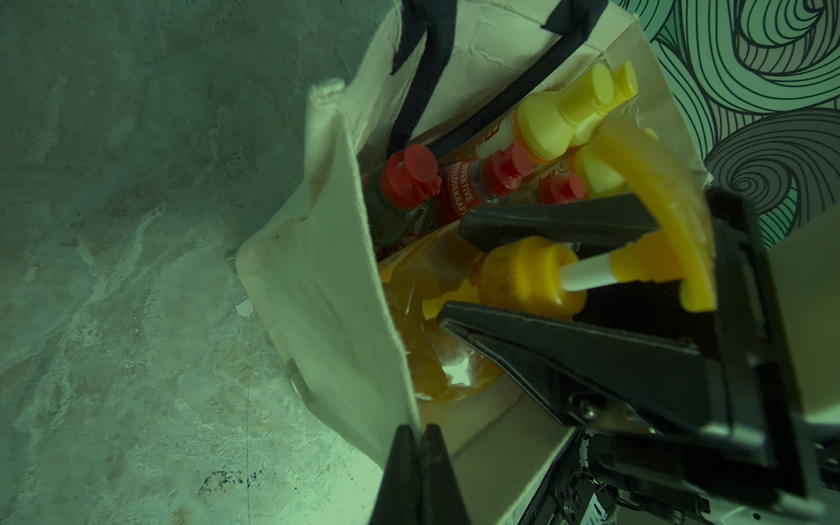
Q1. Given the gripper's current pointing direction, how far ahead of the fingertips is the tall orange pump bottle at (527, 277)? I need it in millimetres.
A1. 33

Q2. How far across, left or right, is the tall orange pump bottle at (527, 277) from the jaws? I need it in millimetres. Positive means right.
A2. 42

